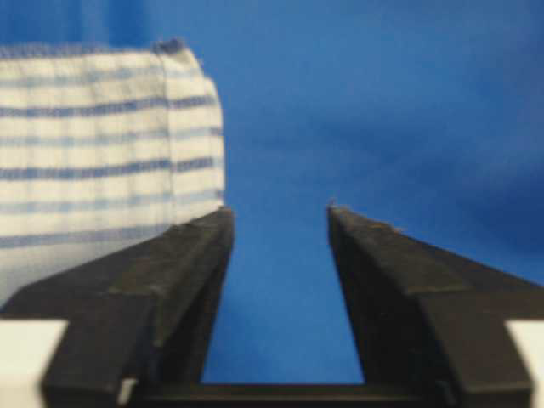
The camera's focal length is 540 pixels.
Q: Tell me how far into the scene the towel at column 103, row 153 sits, measured from the camera.
A) 39.9 centimeters
B) 22.3 centimeters
A: B
Q: What is the depth value of the spot at pixel column 320, row 200?
A) 15.9 centimeters
B) 58.2 centimeters
C) 24.5 centimeters
D) 37.8 centimeters
A: C
Q: Which of the spot at pixel column 182, row 37 and the spot at pixel column 127, row 175 is at the greater distance from the camera?
A) the spot at pixel column 182, row 37
B) the spot at pixel column 127, row 175
A: A
Q: Estimate depth: the spot at pixel column 122, row 65.
A) 39.3 centimeters
B) 14.4 centimeters
C) 23.8 centimeters
A: C
Q: distance from camera to the spot at pixel column 231, row 157?
A) 51.1 centimeters
B) 24.4 centimeters
A: B
